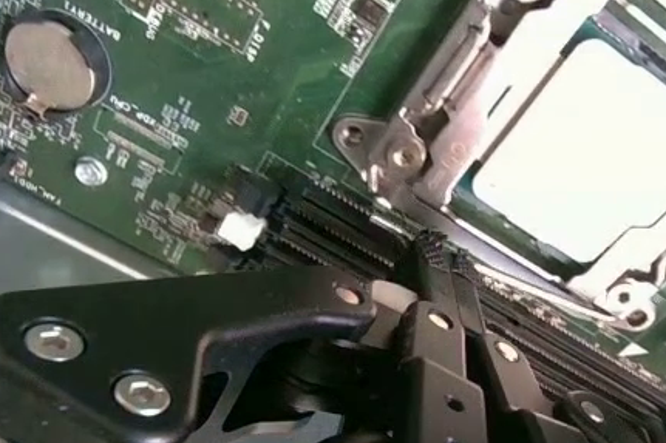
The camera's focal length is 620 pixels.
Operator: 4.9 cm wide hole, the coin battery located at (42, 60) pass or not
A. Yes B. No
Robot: A
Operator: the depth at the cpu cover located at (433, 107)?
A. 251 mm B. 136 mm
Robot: B
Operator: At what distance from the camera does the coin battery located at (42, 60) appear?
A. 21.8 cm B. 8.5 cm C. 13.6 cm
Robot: C
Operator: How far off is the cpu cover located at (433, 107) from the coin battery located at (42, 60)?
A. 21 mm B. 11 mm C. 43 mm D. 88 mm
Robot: D
